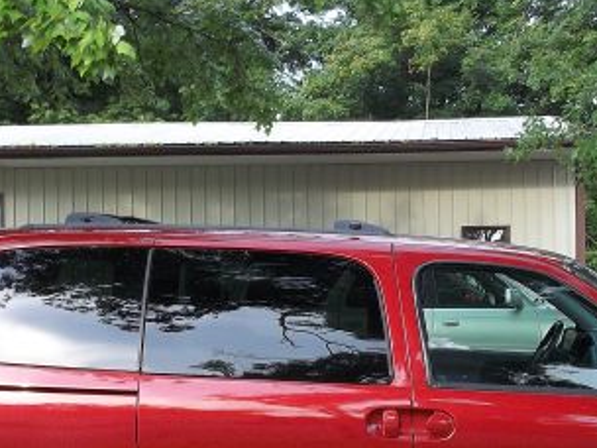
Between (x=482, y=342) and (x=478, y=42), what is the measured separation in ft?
86.7

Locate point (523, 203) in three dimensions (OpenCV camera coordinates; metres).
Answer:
(3.00, -0.28, 13.14)

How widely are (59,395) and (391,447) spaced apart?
4.52ft

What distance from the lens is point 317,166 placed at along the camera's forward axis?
13.8 m

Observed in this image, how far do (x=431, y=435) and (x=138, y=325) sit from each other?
133 cm

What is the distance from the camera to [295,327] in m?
4.25

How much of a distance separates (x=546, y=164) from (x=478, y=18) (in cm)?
1981

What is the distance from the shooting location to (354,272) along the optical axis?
14.2 ft

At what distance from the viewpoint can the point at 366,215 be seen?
13675 millimetres

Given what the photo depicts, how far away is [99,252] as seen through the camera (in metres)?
4.47

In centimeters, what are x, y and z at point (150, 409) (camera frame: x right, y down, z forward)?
(-60, 76, 414)

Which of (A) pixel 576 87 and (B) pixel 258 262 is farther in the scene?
(A) pixel 576 87

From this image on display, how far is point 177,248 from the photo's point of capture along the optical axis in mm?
4438

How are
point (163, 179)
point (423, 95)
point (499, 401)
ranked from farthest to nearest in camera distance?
point (423, 95), point (163, 179), point (499, 401)

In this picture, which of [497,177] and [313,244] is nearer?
[313,244]

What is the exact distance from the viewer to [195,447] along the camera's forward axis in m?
4.09

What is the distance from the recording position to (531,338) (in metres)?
4.32

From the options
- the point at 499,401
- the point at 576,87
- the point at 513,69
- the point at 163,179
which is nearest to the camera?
the point at 499,401

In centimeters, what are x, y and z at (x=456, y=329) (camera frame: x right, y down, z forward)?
(68, 45, 426)

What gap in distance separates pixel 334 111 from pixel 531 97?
5765 millimetres

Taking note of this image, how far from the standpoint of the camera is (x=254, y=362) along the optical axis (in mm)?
4196

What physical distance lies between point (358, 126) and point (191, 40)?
19.3 ft
